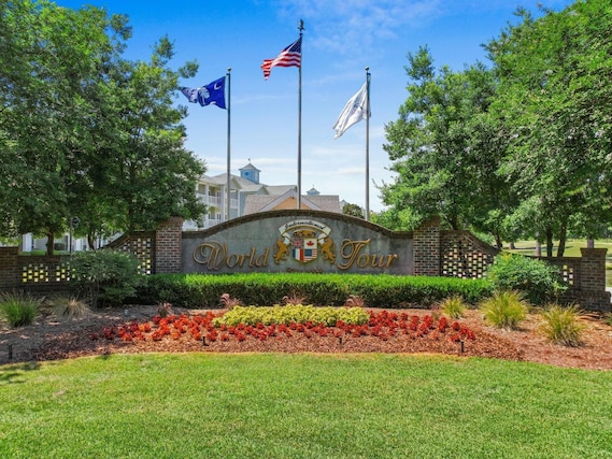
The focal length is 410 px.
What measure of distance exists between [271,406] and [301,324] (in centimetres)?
335

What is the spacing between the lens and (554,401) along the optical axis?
4.36 m

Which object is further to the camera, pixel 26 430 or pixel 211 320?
pixel 211 320

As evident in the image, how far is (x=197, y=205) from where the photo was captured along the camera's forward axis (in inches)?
566

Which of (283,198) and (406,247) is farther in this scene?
(283,198)

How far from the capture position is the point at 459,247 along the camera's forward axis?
11509 mm

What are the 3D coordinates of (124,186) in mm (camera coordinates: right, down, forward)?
(-5459, -1290, 12247)

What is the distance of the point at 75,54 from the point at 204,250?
604cm

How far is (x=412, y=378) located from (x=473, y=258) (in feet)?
23.9

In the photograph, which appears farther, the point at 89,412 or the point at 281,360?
the point at 281,360

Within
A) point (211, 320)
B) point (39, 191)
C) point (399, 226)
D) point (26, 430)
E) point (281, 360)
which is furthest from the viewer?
point (399, 226)

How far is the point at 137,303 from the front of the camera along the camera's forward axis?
1029 centimetres

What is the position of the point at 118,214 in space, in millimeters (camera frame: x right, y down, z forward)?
(-5752, -461, 12533)

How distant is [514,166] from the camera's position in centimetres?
974

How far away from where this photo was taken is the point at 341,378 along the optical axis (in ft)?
16.2

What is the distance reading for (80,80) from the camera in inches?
428

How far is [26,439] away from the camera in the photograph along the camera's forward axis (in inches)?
138

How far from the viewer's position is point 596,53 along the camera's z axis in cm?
746

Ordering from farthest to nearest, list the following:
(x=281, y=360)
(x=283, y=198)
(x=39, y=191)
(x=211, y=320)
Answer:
(x=283, y=198) > (x=39, y=191) > (x=211, y=320) > (x=281, y=360)

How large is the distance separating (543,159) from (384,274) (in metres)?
4.73

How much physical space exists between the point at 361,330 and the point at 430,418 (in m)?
3.11

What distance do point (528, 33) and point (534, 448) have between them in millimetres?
11824

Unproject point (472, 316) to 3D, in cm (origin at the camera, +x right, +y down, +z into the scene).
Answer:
(350, 183, 864)
